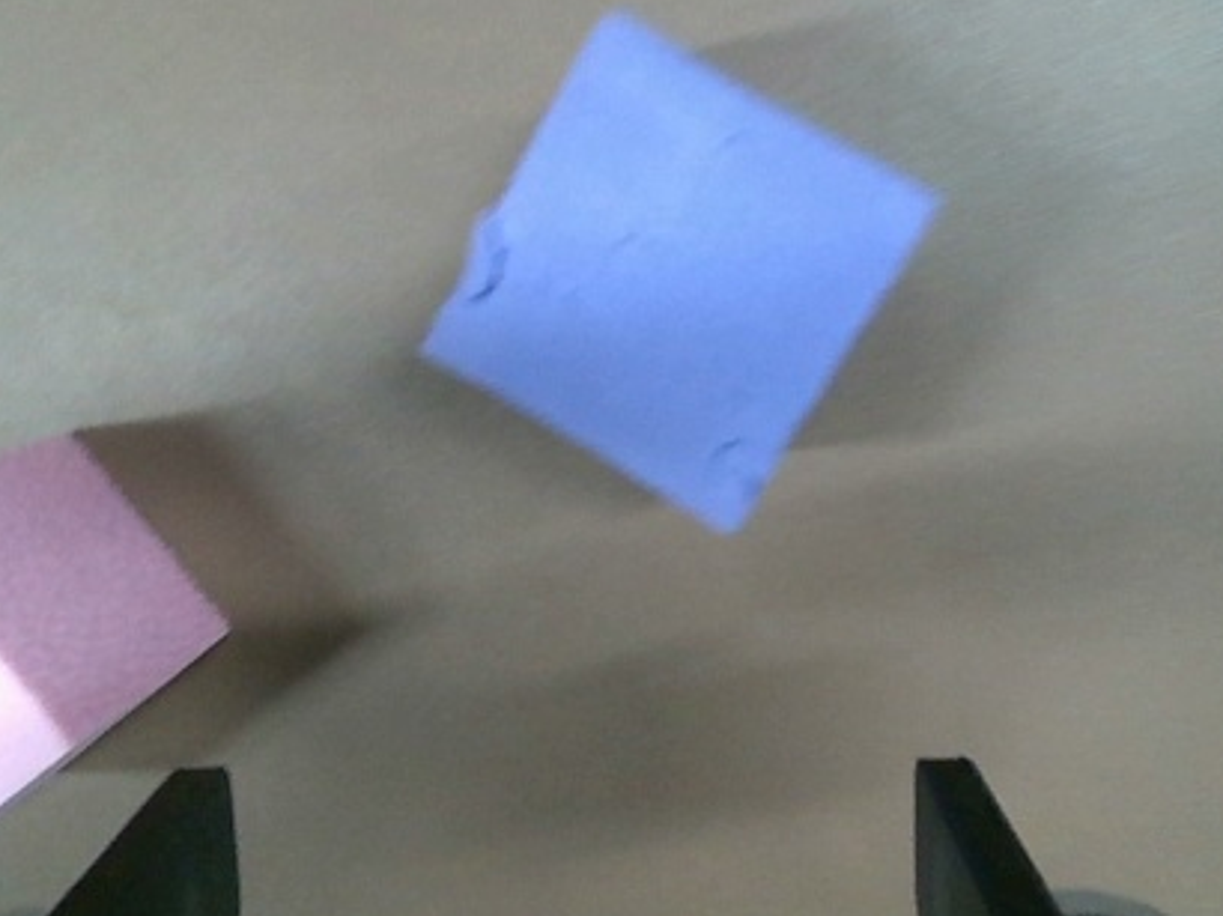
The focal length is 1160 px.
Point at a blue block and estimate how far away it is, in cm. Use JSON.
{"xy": [684, 261], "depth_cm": 18.0}
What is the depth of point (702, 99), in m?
0.176
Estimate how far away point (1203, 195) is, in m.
0.223
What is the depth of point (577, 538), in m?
0.250
